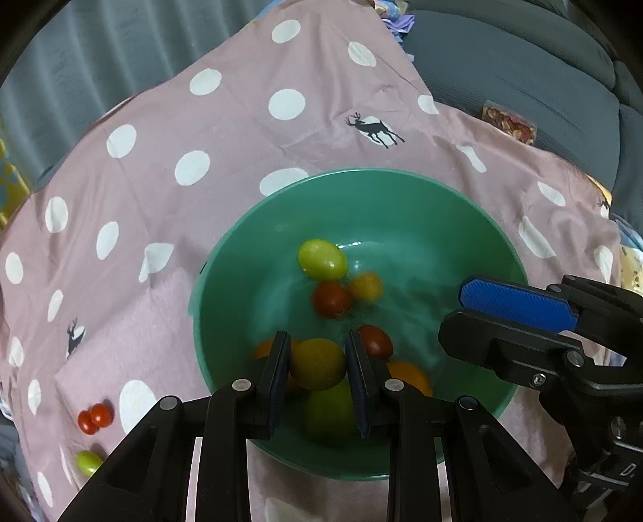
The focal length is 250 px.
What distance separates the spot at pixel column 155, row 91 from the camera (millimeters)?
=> 313 mm.
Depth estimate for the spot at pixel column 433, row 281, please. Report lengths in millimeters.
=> 201 mm.
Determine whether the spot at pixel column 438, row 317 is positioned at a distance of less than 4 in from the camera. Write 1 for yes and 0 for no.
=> 0
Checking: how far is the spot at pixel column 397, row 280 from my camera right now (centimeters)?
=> 21.1 cm.
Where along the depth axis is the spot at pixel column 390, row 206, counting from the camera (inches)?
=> 7.8 in.
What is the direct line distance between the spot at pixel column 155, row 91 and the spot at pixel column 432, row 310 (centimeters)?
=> 59.8 cm.
